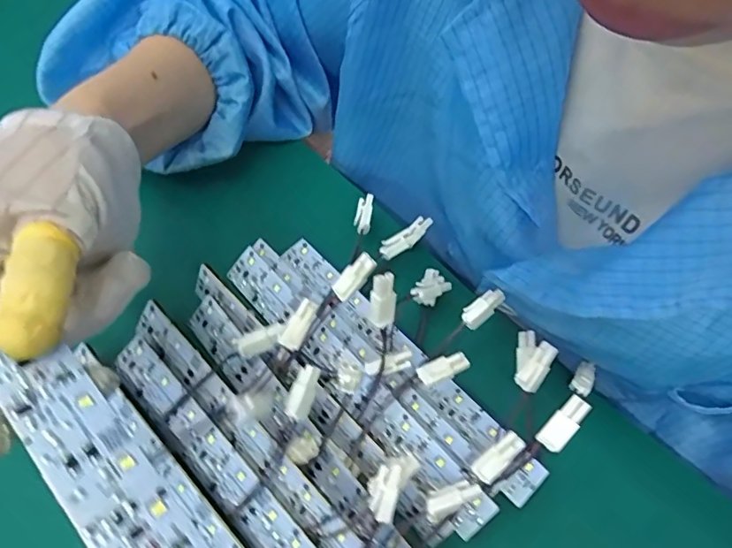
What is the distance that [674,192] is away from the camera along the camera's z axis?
0.205 metres

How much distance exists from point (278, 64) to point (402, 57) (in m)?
0.097

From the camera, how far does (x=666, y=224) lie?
0.172 metres

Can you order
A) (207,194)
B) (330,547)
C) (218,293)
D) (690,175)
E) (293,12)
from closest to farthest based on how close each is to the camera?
(690,175) → (330,547) → (218,293) → (293,12) → (207,194)

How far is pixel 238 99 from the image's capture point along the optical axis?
0.321m

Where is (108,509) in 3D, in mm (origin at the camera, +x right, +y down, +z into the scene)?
(-72, 66, 140)

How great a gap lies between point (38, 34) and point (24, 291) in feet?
1.989

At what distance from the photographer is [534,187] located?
242 millimetres

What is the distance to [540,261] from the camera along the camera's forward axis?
22.9 cm

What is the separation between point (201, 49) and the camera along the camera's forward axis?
0.316m

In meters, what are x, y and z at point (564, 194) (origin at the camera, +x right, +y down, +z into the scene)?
(0.099, -0.040, 0.251)

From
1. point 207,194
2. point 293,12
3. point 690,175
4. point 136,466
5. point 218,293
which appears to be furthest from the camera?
point 207,194

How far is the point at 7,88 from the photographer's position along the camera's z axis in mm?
582

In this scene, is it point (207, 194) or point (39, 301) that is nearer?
point (39, 301)

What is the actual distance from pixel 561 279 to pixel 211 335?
186 millimetres

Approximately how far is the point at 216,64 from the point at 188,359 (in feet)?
0.610

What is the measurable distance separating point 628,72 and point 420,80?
5.40 inches

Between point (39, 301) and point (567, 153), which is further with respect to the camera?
point (567, 153)

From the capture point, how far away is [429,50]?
11.22 inches

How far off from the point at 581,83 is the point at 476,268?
0.126m

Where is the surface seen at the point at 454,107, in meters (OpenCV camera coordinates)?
(0.049, -0.093, 0.280)

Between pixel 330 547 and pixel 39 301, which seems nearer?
pixel 39 301

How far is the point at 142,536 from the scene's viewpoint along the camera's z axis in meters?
0.139
